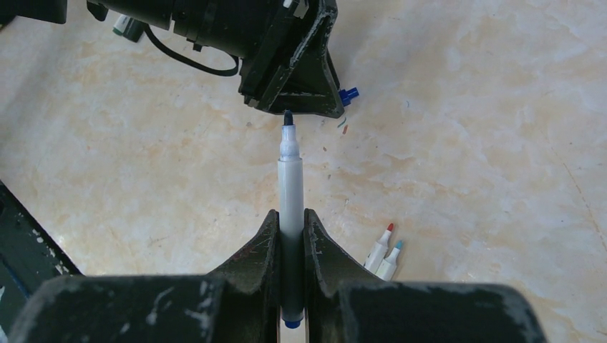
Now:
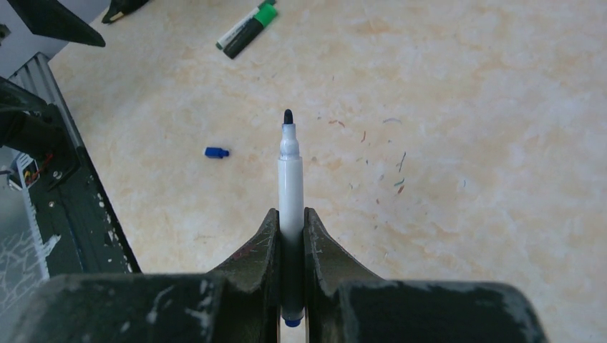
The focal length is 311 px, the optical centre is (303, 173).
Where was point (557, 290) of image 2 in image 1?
[522, 185]
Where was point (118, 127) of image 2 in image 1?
[34, 152]
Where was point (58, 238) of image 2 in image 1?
[2, 290]
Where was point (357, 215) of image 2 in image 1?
[307, 169]
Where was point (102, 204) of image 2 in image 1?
[40, 240]
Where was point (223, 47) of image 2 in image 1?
[122, 31]
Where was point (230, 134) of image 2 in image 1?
[155, 123]
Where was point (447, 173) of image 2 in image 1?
[388, 98]
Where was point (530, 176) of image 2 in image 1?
[471, 77]
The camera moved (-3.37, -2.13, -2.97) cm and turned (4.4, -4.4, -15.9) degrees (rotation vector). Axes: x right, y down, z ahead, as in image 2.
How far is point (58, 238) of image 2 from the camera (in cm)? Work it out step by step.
In image 1: (2, 290)
Lens distortion: small
Without the rotation = (2, 290) rotated by (-4.4, 4.4, 15.9) degrees = (17, 228)
Shift in x = 17 - 58 = -41 px
Pixels from centre = 17 - 303 = -286 px
Depth = (focal length × move right - pixels from centre × move ahead) / shift = (311 × (-3.37) - (-286) × (-2.97)) / (-41) = (-1048.07 - 849.42) / (-41) = -1897.49 / (-41) = 46.3 cm
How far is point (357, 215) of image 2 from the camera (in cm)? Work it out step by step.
In image 1: (307, 169)
Lens distortion: small
Without the rotation = (307, 169) rotated by (-4.4, 4.4, 15.9) degrees = (328, 197)
Shift in x = 328 - 357 = -29 px
Pixels from centre = 328 - 303 = 25 px
Depth = (focal length × move right - pixels from centre × move ahead) / shift = (311 × (-3.37) - 25 × (-2.97)) / (-29) = (-1048.07 - (-74.25)) / (-29) = -973.82 / (-29) = 33.6 cm
